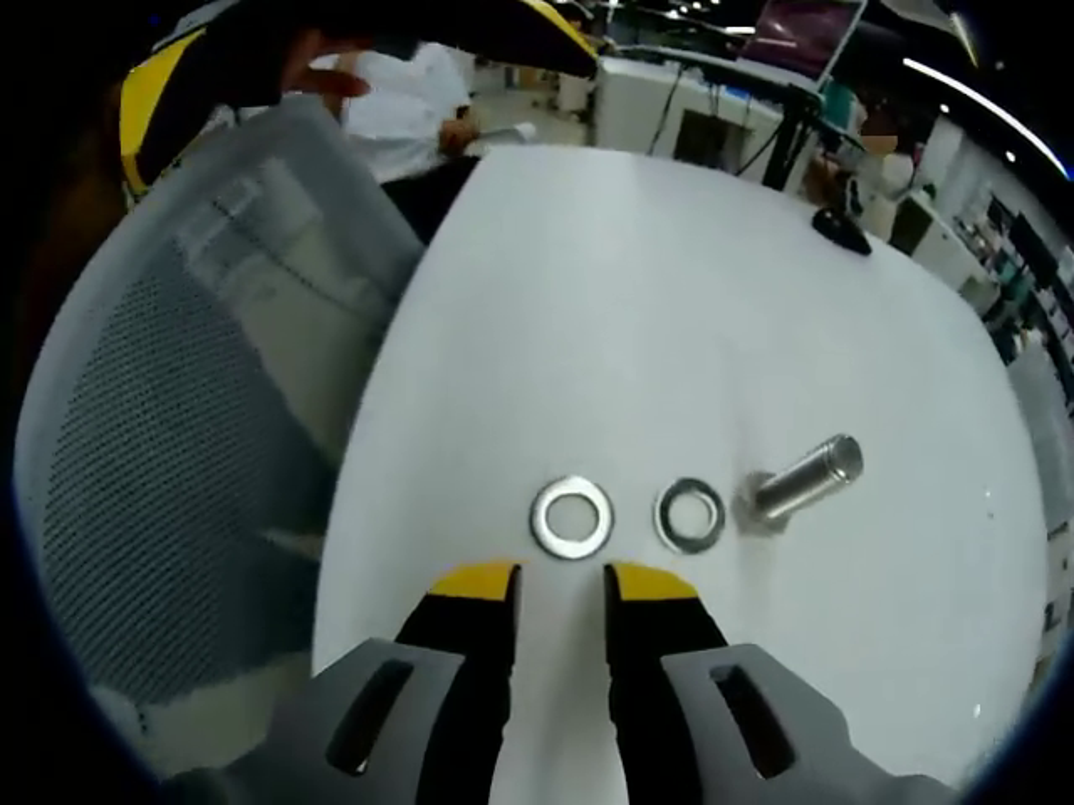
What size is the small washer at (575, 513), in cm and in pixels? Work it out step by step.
Physical size ≈ 3.5 cm
Edges: (542, 547), (599, 490)
Size in the image = √((599 - 542)² + (547 - 490)²) = 81 px
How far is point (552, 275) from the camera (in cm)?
22.4
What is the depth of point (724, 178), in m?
0.358
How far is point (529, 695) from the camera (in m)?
0.107
